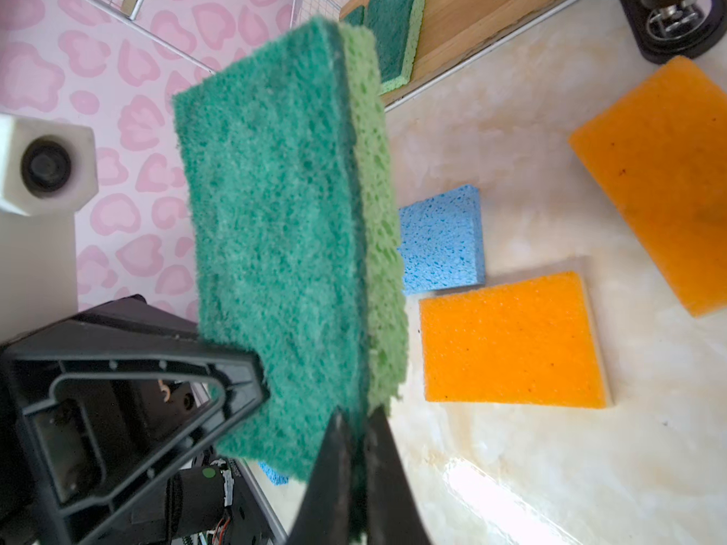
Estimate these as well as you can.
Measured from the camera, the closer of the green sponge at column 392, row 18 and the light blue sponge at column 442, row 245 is the light blue sponge.
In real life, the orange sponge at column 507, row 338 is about 11.3 cm long.
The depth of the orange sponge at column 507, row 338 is 23.3 cm.
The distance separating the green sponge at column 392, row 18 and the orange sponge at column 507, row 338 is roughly 31.1 cm.
